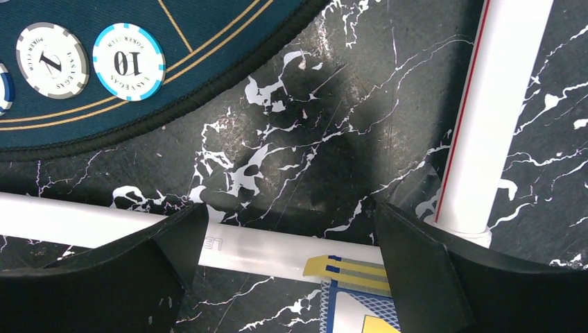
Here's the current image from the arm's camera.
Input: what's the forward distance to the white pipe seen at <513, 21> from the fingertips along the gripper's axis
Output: 4.8 centimetres
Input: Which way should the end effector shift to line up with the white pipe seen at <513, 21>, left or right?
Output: right
